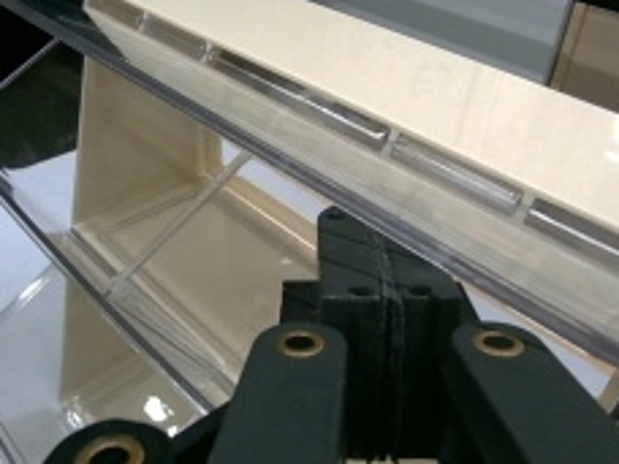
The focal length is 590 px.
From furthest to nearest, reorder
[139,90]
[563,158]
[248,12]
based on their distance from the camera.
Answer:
[139,90]
[248,12]
[563,158]

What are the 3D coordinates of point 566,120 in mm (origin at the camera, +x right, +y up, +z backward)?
(77, 34, -176)

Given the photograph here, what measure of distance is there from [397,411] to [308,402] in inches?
1.05

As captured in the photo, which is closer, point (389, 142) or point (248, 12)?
point (389, 142)

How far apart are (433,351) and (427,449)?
0.01 meters

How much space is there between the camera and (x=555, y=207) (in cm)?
13.3

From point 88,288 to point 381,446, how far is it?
0.12 m

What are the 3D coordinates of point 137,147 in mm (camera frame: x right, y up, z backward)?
(-92, 45, -316)

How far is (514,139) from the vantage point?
16.4 cm

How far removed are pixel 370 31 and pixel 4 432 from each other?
0.25m

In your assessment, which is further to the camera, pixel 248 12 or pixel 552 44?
pixel 552 44

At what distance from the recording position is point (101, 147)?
299 millimetres

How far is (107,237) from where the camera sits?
31.2 cm

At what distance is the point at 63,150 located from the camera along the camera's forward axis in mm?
282

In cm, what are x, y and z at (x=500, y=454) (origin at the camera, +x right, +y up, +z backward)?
(1.9, -2.2, -5.9)

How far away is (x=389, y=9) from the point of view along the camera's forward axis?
1.56 metres

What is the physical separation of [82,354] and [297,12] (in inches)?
9.69

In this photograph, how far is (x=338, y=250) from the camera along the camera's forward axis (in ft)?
0.32

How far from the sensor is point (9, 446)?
0.27 m

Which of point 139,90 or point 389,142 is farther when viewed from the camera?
point 139,90

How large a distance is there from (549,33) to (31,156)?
1314 millimetres

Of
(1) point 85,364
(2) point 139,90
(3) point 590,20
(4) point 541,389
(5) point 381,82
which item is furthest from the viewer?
(3) point 590,20

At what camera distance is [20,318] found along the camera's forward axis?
320 millimetres
